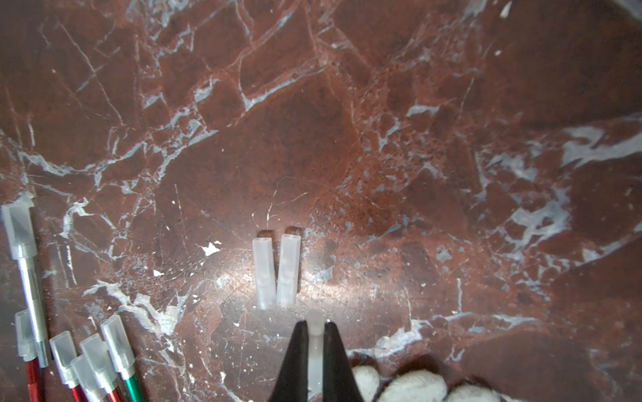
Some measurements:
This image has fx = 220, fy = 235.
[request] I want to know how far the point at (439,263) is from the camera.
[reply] 128 mm
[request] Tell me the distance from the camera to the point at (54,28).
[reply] 139 mm
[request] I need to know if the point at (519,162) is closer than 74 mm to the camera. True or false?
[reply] false
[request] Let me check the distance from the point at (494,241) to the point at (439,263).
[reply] 29 mm
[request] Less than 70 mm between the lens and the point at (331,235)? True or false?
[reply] false
